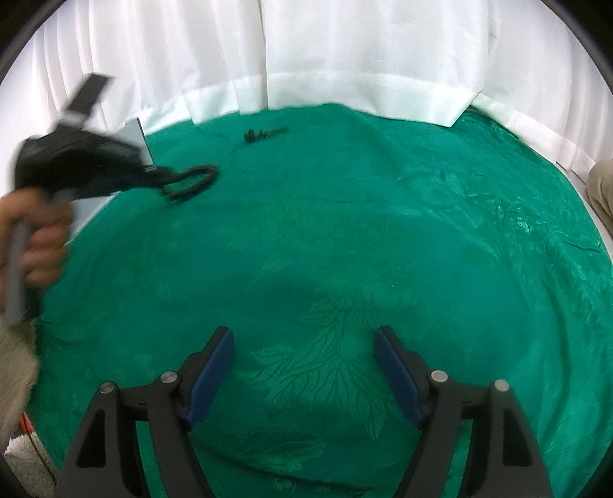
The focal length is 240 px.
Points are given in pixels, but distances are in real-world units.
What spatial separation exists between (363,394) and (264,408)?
48 mm

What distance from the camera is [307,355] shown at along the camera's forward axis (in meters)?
0.115

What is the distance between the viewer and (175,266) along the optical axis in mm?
163

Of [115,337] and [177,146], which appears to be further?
[177,146]

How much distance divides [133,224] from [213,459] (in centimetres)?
24.0

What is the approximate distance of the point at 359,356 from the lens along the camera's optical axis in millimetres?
112

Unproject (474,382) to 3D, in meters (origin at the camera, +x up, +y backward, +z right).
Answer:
(-0.063, -0.091, 0.092)

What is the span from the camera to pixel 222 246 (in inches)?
6.80

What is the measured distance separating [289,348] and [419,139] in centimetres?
33.4

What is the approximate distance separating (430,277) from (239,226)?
5.83 inches

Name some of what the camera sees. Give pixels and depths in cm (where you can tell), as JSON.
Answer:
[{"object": "white box", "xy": [134, 133], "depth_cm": 26.9}, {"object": "bracelet", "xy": [195, 183]}]

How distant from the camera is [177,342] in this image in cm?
12.2

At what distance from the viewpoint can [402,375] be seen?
0.251 feet

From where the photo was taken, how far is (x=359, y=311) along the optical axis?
12.9 cm

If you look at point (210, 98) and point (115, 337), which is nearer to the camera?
point (115, 337)

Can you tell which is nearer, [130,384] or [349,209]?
[130,384]

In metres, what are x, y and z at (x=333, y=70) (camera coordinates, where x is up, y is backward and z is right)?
(0.411, -0.372, 0.063)

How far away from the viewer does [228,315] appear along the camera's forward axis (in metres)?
0.134
